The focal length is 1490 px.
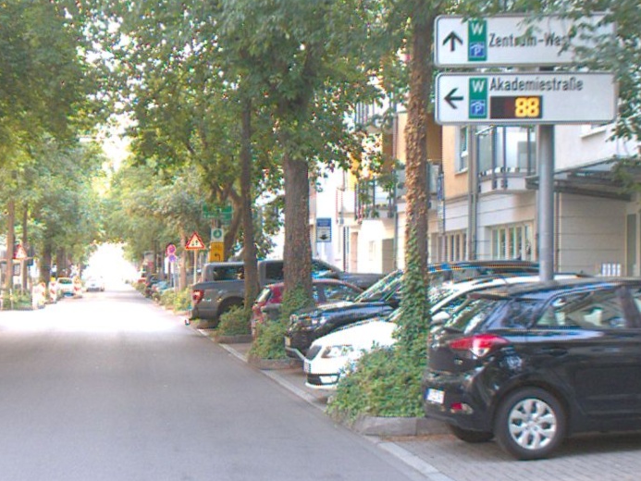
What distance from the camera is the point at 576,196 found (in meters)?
32.0

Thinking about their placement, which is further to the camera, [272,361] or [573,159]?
[573,159]

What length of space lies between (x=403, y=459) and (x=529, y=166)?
20645 mm

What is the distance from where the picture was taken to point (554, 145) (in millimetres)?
32564

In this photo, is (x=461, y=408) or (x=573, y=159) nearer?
(x=461, y=408)

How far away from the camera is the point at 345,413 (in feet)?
56.1

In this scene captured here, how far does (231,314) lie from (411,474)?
2568cm

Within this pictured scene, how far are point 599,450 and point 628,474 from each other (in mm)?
1564

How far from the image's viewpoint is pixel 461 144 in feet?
137

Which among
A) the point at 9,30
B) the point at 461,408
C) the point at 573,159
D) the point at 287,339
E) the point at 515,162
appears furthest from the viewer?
the point at 515,162

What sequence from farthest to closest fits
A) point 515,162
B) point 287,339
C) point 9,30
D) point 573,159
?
point 515,162, point 573,159, point 9,30, point 287,339

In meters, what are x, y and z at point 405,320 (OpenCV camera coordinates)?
(0.95, 0.87, 17.09)

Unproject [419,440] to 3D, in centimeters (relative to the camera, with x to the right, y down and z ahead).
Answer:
(98, 192, 1520)

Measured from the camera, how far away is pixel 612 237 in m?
32.1

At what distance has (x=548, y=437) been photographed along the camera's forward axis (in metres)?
13.4

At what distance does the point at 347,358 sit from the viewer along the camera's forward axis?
19.3 meters

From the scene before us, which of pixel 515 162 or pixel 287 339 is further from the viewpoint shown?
pixel 515 162

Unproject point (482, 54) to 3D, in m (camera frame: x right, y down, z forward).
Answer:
(1.63, -1.81, 15.64)

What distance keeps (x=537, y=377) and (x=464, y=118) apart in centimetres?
334

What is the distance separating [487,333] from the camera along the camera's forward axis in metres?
13.5

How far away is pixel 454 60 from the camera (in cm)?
1567

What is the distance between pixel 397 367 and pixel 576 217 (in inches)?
619

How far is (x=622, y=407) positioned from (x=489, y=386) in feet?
3.85
